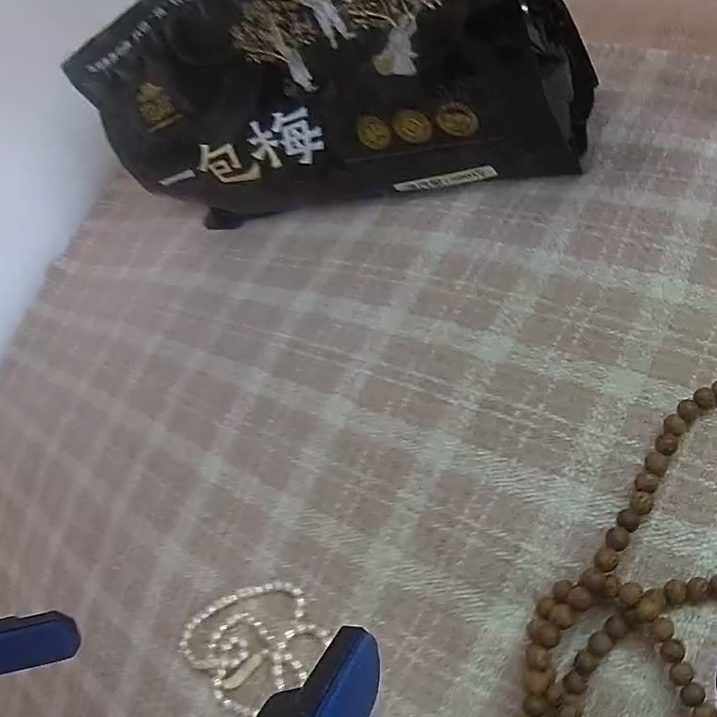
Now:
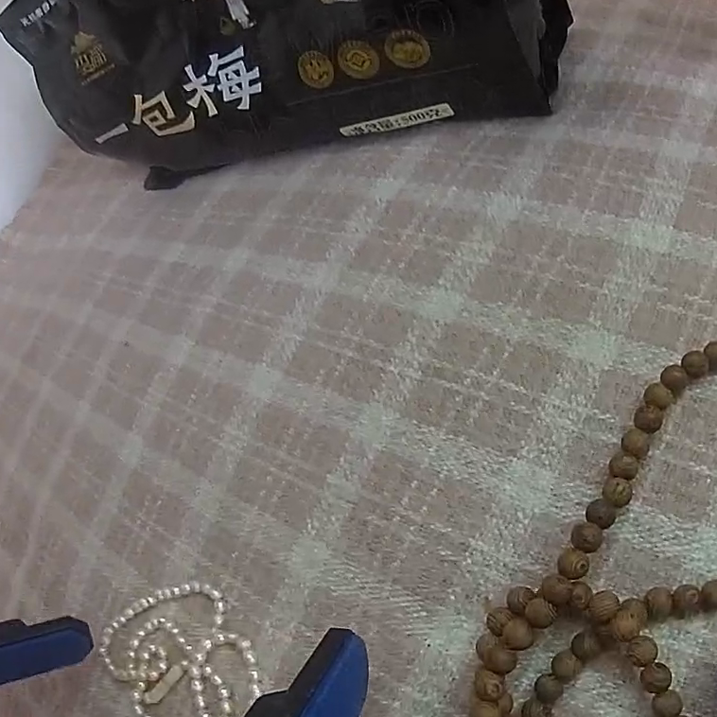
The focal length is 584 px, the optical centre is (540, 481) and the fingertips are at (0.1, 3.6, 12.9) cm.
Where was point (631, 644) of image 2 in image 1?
[652, 624]
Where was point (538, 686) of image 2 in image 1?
[577, 661]
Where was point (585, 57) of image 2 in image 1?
[610, 118]
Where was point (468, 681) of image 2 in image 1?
[519, 658]
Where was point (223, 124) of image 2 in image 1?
[286, 175]
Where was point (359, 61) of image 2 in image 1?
[414, 128]
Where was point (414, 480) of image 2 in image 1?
[474, 494]
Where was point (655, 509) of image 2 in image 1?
[672, 516]
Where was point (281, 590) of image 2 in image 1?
[357, 587]
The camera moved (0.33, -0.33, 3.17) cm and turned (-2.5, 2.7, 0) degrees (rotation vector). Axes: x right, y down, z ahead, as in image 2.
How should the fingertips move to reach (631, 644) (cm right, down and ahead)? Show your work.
Match in image 1: (652, 624)
Lens distortion: small
Corrected for the turn = (652, 624) rotated by (2.5, -2.7, 0) degrees = (623, 596)
Shift in y = 596 - 644 = -48 px
Pixels from centre = 596 - 481 = 115 px
Depth = (focal length * move down - pixels from centre * move ahead) / shift = (584 * (-0.33) - 115 * 3.17) / (-48) = (-192.72 - 364.55) / (-48) = -557.27 / (-48) = 11.6 cm
Right of the camera ~ 1.9 cm
Down from the camera ~ 3.4 cm
From the fingertips = (right, down, depth) - fingertips = (1.9, 3.4, 11.6) - (0.1, 3.6, 12.9) = (1.8, -0.2, -1.3) cm
Between the fingers? yes
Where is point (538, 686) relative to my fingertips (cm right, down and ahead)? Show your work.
Match in image 1: (577, 661)
Lens distortion: small
Corrected for the turn = (577, 661) rotated by (2.5, -2.7, 0) degrees = (549, 633)
Shift in y = 633 - 686 = -53 px
Pixels from centre = 633 - 481 = 152 px
Depth = (focal length * move down - pixels from centre * move ahead) / shift = (584 * (-0.33) - 152 * 3.17) / (-53) = (-192.72 - 481.84) / (-53) = -674.56 / (-53) = 12.7 cm
Right of the camera ~ 0.0 cm
Down from the camera ~ 4.7 cm
From the fingertips = (right, down, depth) - fingertips = (0.0, 4.7, 12.7) - (0.1, 3.6, 12.9) = (-0.1, 1.1, -0.2) cm
Between the fingers? yes
